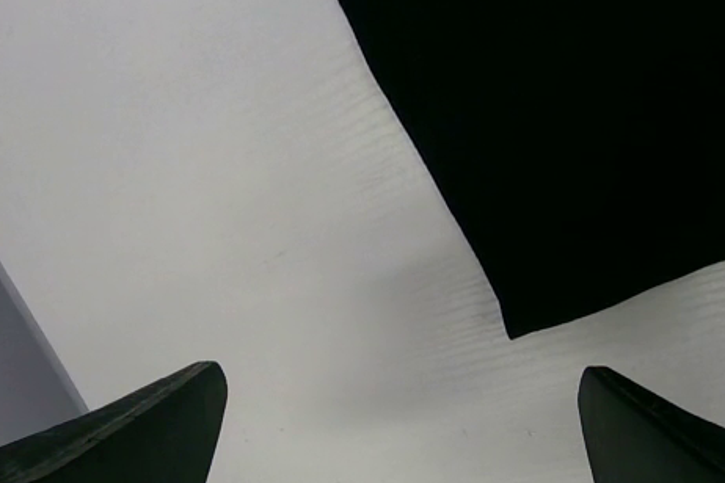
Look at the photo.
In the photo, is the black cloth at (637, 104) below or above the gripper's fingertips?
above

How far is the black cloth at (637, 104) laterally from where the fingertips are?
right 0.066 m

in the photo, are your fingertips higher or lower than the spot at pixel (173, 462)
higher

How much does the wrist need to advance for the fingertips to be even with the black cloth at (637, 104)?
0.074 m

